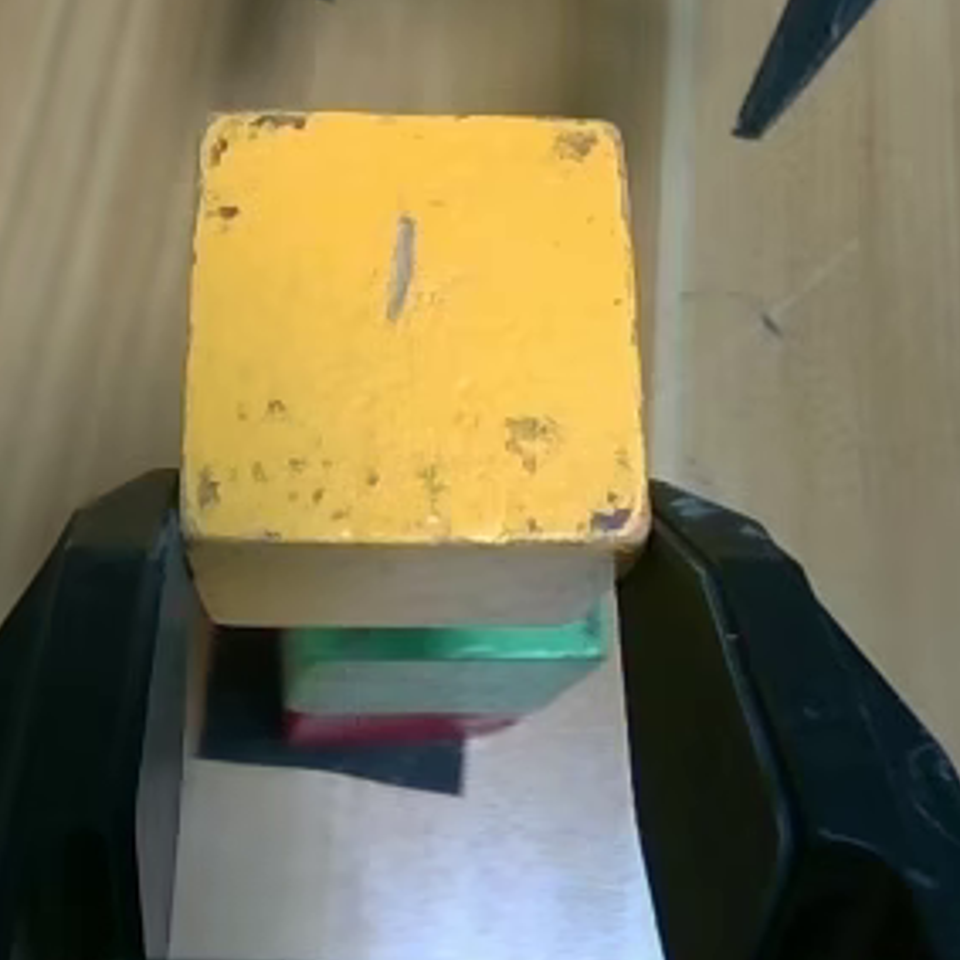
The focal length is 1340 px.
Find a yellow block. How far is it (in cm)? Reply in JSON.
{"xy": [418, 446], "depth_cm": 10.0}
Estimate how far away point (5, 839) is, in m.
0.077
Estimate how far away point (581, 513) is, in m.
0.099
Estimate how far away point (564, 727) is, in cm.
24.6
